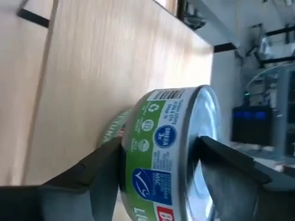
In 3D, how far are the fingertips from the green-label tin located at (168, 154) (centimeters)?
approx 2.5 cm
